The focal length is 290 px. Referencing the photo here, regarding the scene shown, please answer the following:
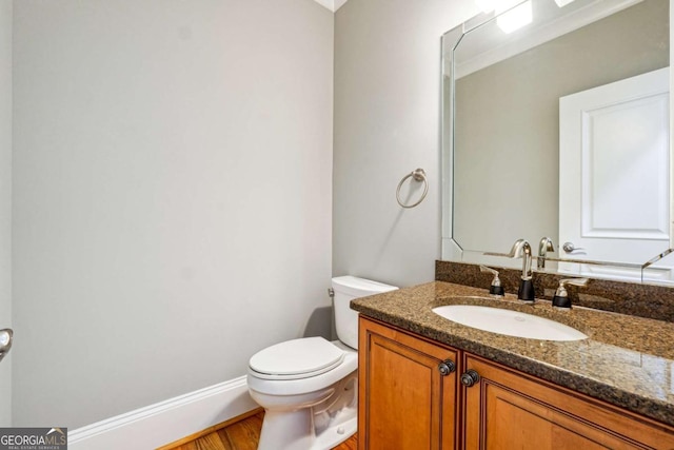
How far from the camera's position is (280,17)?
1745 millimetres

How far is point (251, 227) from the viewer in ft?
5.44

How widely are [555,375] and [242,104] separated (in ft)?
5.59

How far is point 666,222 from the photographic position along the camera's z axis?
0.84 metres

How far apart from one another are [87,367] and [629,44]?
7.60ft

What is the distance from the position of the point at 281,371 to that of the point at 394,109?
1.41 metres

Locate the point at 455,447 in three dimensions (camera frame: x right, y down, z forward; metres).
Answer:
(0.29, 0.54, 0.71)

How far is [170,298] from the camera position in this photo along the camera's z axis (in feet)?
4.68

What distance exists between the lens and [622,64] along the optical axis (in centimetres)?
92

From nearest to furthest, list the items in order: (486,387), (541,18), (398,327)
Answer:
(486,387)
(398,327)
(541,18)

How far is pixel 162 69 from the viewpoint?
1.38m

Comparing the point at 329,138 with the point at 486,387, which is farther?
the point at 329,138

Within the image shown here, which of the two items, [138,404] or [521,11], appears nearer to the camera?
[521,11]

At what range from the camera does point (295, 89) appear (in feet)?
5.97

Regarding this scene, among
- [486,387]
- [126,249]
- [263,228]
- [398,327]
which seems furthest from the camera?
[263,228]

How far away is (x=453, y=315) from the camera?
3.35 ft

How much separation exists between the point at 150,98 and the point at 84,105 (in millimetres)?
247

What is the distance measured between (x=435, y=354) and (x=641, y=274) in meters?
0.70

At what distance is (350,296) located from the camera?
1.59 meters

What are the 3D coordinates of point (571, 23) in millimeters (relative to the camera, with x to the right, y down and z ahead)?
(827, -710, 1028)

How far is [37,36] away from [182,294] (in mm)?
1186

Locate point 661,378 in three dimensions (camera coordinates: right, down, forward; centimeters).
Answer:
(57, 27, 52)

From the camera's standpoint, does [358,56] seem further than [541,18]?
Yes
